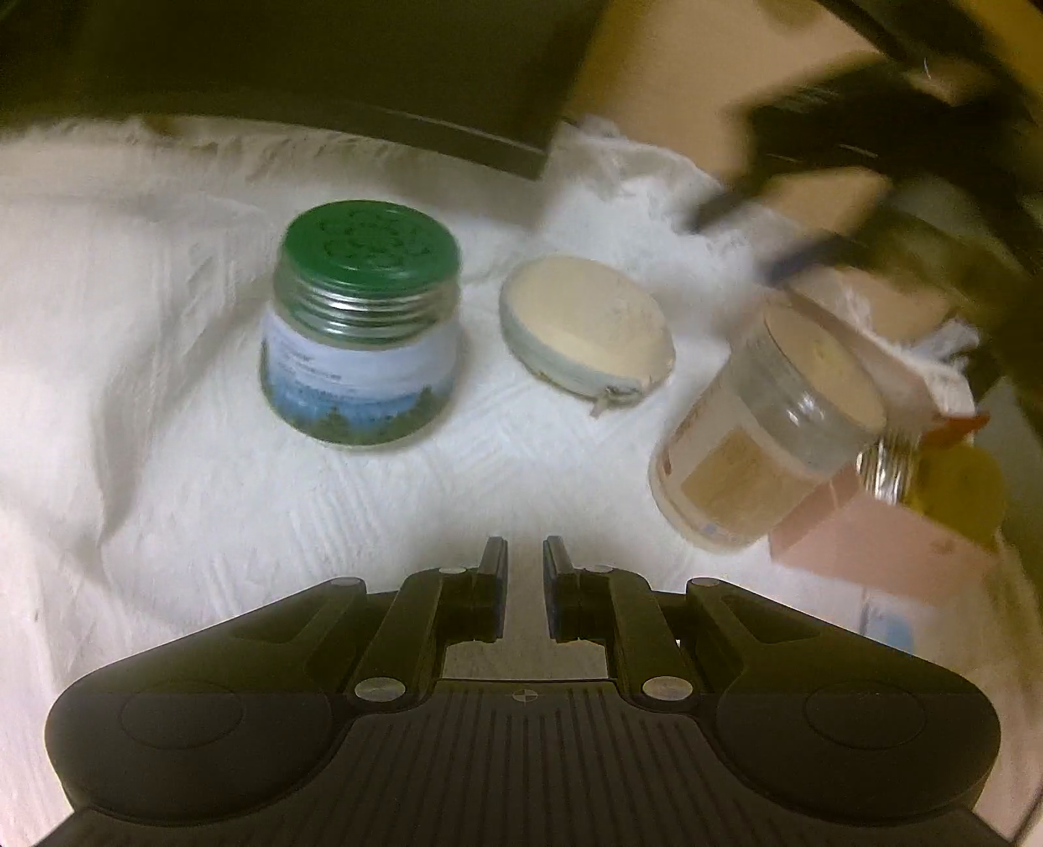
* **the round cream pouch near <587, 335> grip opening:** 0.10m
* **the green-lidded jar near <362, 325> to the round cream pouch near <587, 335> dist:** 0.13m
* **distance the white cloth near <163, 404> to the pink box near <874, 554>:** 0.35m
